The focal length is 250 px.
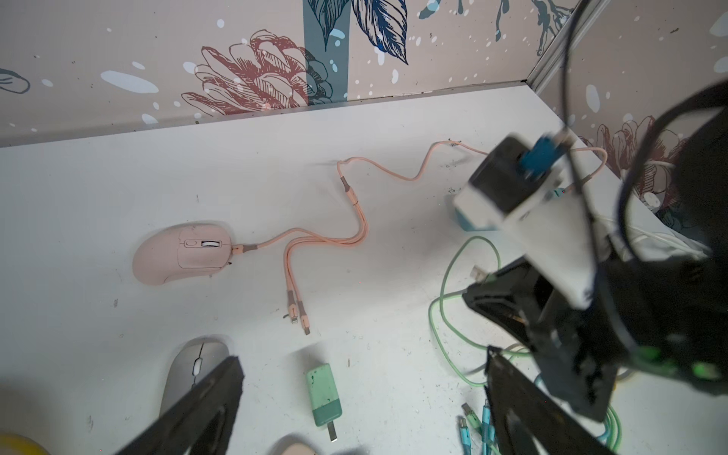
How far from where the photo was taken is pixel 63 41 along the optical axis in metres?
0.336

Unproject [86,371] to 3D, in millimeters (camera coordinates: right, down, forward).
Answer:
(-279, 141, 258)

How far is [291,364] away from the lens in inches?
11.42

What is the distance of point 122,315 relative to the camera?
0.939 ft

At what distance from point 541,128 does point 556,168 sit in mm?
596

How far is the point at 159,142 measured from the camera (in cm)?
40.8

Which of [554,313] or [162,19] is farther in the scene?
[162,19]

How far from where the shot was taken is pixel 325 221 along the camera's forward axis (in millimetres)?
388

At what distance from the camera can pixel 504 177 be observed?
143mm

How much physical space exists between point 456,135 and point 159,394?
596mm

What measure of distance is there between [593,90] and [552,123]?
0.131 metres

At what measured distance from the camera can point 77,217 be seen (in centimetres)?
33.1

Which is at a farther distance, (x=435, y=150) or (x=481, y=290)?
(x=435, y=150)

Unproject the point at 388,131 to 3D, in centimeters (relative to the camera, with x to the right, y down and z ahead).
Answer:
(5.2, -17.0, 51.2)

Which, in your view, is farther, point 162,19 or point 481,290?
point 162,19

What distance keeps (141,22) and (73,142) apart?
198mm

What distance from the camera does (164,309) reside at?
29.6cm

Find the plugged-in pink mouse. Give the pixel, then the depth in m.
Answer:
(180, 254), 0.296 m
